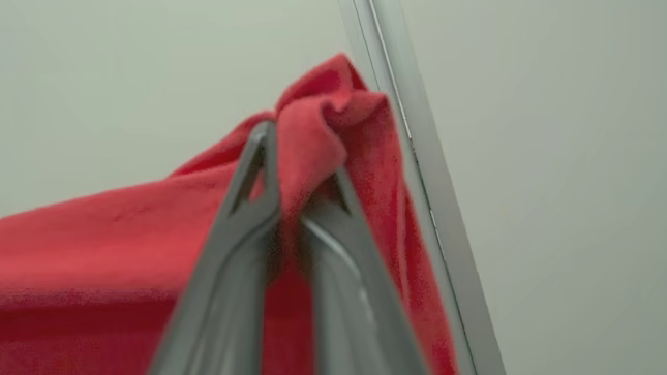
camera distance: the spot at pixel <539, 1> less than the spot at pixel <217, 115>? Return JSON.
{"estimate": true}
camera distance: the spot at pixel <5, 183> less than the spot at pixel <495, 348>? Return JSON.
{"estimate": false}
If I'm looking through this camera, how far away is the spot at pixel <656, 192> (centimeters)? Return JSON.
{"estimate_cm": 55.6}
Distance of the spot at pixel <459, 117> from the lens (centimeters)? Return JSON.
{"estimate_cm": 61.7}
